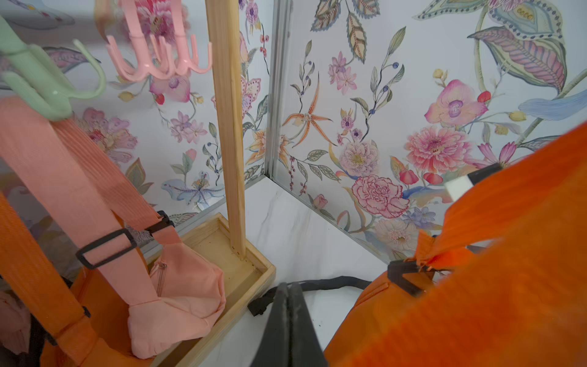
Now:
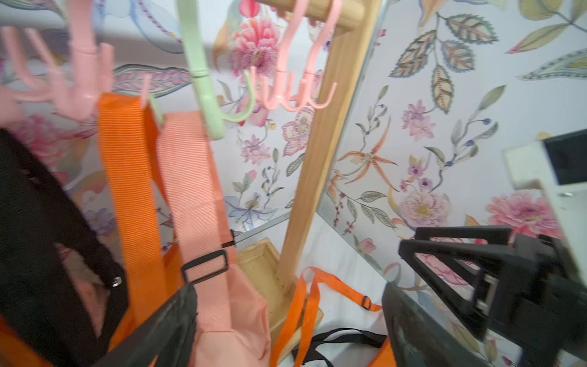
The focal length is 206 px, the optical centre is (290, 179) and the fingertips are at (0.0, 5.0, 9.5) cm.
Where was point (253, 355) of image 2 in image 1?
[193, 315]
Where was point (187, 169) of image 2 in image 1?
[39, 156]
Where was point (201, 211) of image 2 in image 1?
[78, 195]
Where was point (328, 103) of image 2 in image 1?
[211, 66]
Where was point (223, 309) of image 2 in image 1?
[144, 283]
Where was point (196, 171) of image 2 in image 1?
[52, 156]
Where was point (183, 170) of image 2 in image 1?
[35, 157]
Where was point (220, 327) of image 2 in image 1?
[146, 298]
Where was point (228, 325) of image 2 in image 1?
[155, 295]
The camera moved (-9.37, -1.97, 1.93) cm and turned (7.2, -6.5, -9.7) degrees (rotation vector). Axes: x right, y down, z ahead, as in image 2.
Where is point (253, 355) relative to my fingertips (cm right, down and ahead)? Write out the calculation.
Match in image 1: (193, 315)
Lens distortion: small
Without the rotation = (193, 315) rotated by (-7.2, 6.5, 9.7) degrees = (189, 329)
Parallax in x = 189 - 253 = -64 px
Pixels from centre = 189 - 290 = -101 px
Depth = (focal length × move right - pixels from centre × move ahead) / parallax = (206 × (-9.37) - (-101) × 1.93) / (-64) = (-1930.22 - (-194.93)) / (-64) = -1735.29 / (-64) = 27.1 cm
Right of the camera ≈ -4.9 cm
Down from the camera ≈ 21.7 cm
Offset = (right, down, depth) - fingertips = (-4.9, 21.7, 27.1) - (0.0, 5.0, 9.5) = (-4.9, 16.7, 17.6) cm
Would closing now pinch that exact spot? no
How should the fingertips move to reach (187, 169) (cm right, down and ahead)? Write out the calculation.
Match in image 1: (39, 156)
Lens distortion: small
Without the rotation = (39, 156) rotated by (-7.2, 6.5, 9.7) degrees = (98, 148)
Parallax in x = 98 - 187 = -89 px
Pixels from centre = 98 - 290 = -192 px
Depth = (focal length × move right - pixels from centre × move ahead) / parallax = (206 × (-9.37) - (-192) × 1.93) / (-89) = (-1930.22 - (-370.56)) / (-89) = -1559.66 / (-89) = 17.5 cm
Right of the camera ≈ -8.7 cm
Down from the camera ≈ -0.7 cm
Offset = (right, down, depth) - fingertips = (-8.7, -0.7, 17.5) - (0.0, 5.0, 9.5) = (-8.7, -5.7, 8.0) cm
Would closing now pinch that exact spot? no
